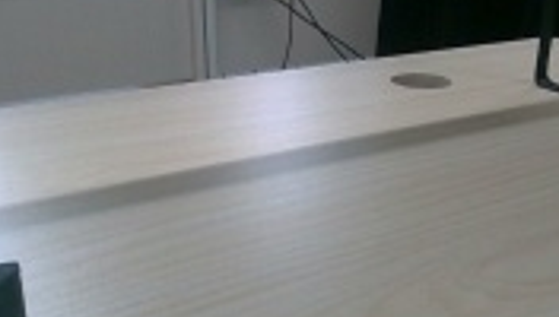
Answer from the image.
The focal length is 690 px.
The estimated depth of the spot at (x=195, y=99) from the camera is 52.3 cm.
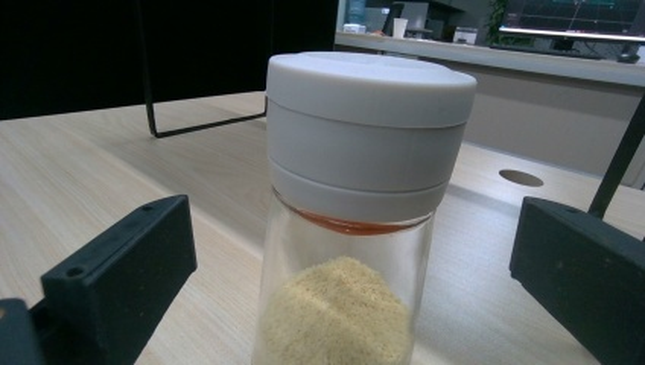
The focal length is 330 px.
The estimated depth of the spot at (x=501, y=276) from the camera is 23.0 cm.
